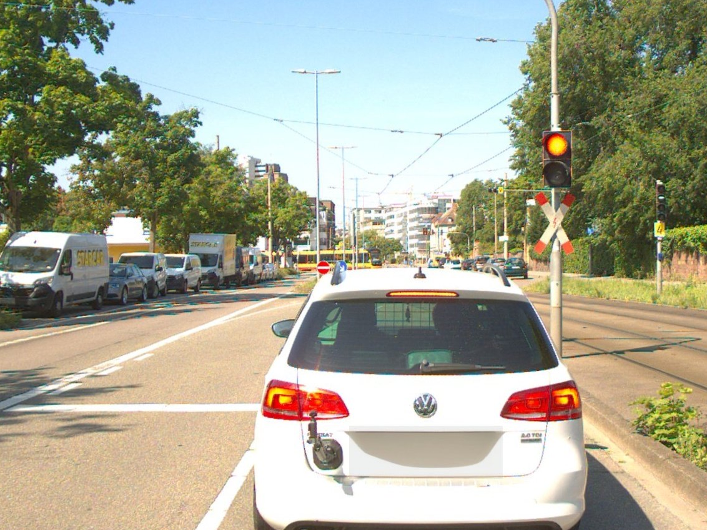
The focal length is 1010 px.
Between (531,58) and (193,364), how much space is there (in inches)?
1927

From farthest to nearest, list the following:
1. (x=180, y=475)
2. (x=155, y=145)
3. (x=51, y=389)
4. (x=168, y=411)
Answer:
(x=155, y=145)
(x=51, y=389)
(x=168, y=411)
(x=180, y=475)

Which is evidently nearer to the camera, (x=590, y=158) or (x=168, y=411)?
(x=168, y=411)

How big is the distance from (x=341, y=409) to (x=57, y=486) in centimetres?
297

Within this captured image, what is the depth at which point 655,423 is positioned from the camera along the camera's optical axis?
314 inches

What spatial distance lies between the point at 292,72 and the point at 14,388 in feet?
126

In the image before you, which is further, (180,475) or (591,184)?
(591,184)

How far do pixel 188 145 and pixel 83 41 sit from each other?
2075cm

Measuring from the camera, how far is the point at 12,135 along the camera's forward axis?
33.2 metres

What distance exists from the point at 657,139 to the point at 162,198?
26227 mm

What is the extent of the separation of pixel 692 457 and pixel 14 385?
8618 mm

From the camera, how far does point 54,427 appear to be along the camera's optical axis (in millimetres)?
9216

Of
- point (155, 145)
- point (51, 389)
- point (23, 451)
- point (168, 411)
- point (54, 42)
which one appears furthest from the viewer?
point (155, 145)

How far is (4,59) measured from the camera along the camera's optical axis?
32.2m

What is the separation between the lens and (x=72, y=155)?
41358 millimetres

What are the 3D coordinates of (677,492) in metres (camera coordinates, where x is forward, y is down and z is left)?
(6.61, 1.44, -2.15)

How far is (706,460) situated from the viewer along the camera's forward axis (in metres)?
7.03

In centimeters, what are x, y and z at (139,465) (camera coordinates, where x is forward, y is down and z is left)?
(753, 141, 157)

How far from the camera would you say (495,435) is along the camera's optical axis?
463cm

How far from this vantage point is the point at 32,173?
1338 inches

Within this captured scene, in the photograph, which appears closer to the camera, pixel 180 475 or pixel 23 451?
pixel 180 475

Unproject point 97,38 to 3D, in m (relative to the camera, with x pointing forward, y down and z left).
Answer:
(35.58, -7.54, 8.91)

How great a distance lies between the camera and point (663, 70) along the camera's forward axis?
59606mm
